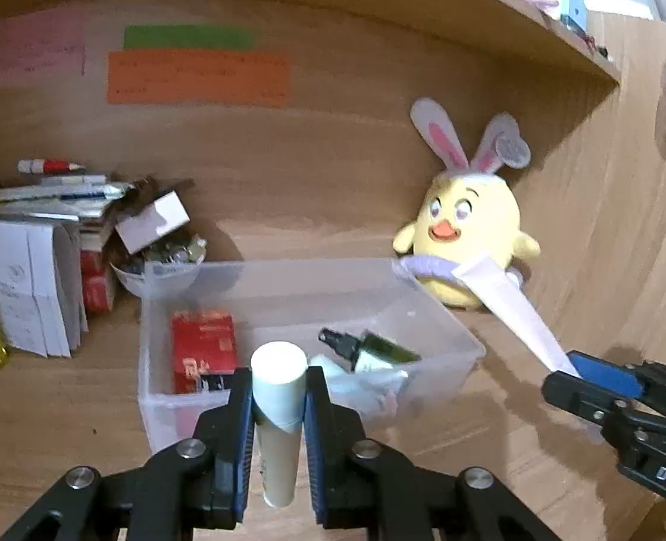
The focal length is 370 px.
Question: From the camera's point of view, which is nearer: the surface at (250, 37) or the surface at (91, 460)?
Answer: the surface at (91, 460)

Question: Has the surface at (476, 400) got more than 77cm of space between it and the camera? (yes/no)
Answer: no

Question: How far does the camera sit from the surface at (513, 328)?
Answer: 19.5cm

Question: Measure how far the surface at (91, 460) and the surface at (513, 328) are from each other.
Answer: 29.2cm

